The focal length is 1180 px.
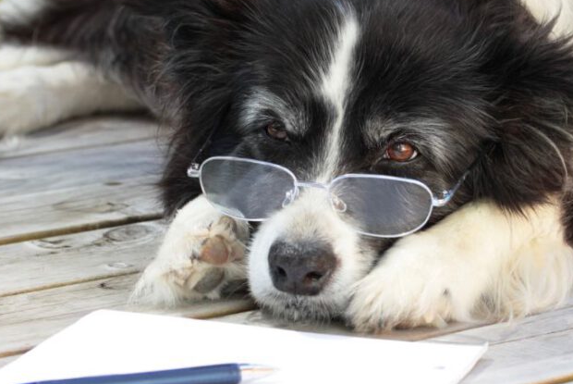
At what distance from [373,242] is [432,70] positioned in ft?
1.28

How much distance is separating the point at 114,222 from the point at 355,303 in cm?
100

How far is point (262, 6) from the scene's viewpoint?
2.70m

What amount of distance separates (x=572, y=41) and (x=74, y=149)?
5.85 feet

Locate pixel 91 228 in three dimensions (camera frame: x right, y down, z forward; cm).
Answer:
(-51, 10, 314)

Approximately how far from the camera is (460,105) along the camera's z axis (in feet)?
8.34

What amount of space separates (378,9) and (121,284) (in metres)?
0.86

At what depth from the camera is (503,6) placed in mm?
2688

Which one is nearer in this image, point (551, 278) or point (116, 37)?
point (551, 278)

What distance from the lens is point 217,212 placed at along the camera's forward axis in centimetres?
274

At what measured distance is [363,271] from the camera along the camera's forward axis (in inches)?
97.1

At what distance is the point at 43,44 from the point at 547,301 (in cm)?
248

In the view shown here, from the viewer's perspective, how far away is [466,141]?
2.56 m

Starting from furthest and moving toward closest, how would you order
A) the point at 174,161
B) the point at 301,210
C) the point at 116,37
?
the point at 116,37, the point at 174,161, the point at 301,210

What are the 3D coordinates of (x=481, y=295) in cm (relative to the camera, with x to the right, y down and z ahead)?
(43, 23, 254)

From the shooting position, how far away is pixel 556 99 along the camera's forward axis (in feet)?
8.36

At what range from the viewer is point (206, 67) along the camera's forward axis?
2788 mm

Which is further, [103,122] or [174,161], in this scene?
[103,122]

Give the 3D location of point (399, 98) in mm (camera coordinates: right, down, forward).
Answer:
(240, -197, 2485)

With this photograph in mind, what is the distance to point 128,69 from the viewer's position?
13.6 feet

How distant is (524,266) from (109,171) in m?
1.53

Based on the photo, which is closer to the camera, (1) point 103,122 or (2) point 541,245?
(2) point 541,245

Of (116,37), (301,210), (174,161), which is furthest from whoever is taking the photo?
(116,37)
